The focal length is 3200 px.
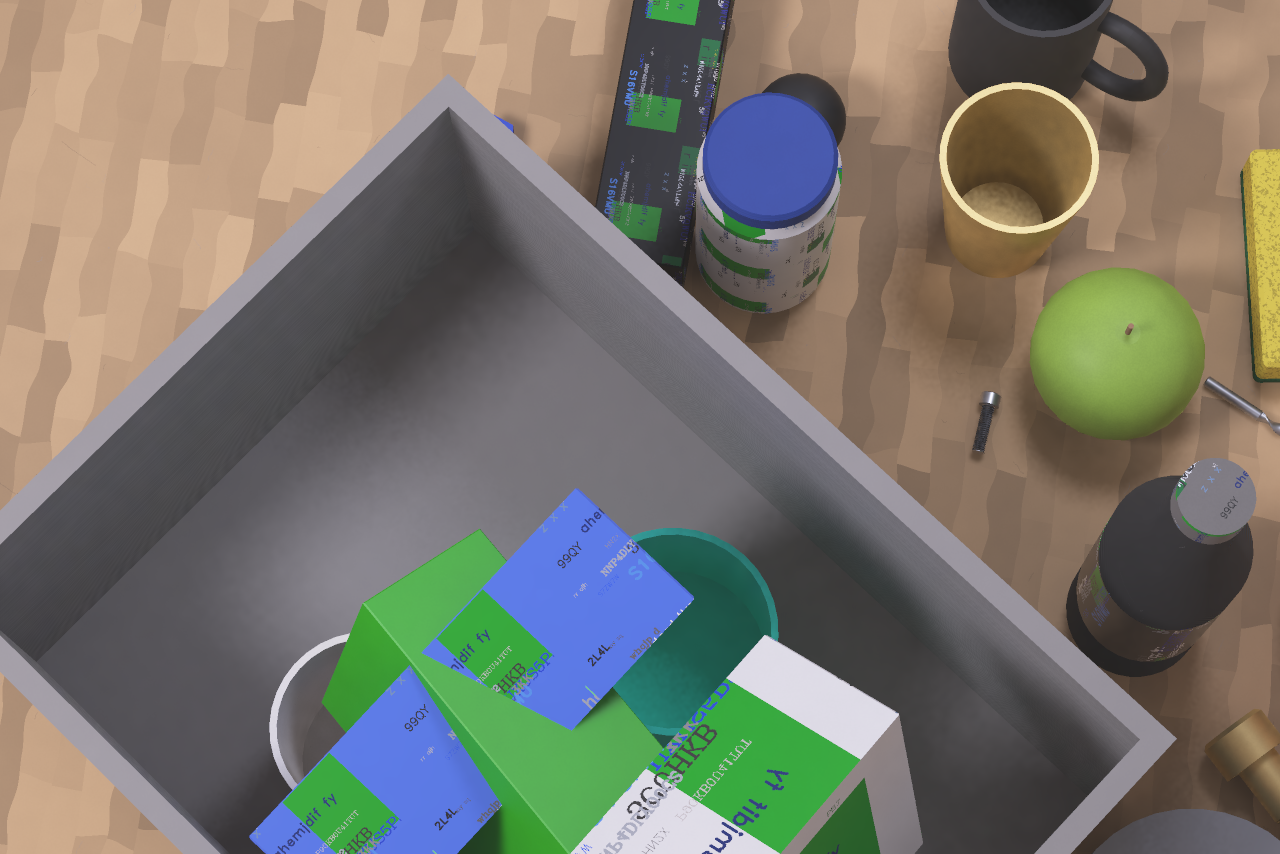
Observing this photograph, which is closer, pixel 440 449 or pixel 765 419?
pixel 765 419

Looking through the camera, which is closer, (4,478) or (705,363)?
(705,363)

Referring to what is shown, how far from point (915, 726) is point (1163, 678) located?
0.11 meters

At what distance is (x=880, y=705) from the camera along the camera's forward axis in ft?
3.95

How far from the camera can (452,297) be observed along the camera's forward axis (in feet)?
4.83

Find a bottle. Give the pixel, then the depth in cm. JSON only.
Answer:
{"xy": [1164, 568], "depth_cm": 126.7}

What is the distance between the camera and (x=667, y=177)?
57.04 inches

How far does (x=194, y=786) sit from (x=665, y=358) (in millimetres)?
284

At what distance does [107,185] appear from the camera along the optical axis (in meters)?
1.49

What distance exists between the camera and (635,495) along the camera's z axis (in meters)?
1.45

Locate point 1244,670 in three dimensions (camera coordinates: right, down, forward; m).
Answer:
(0.270, 0.109, 1.428)

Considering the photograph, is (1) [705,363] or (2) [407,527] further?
(2) [407,527]

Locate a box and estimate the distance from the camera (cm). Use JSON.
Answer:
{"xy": [508, 645], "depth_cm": 122.9}

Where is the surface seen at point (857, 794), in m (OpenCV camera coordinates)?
(0.082, 0.138, 1.202)

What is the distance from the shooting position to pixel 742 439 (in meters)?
1.39

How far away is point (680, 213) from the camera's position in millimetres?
1445

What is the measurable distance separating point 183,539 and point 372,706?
0.25 meters

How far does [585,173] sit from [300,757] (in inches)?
11.89

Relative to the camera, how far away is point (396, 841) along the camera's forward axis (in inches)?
48.16
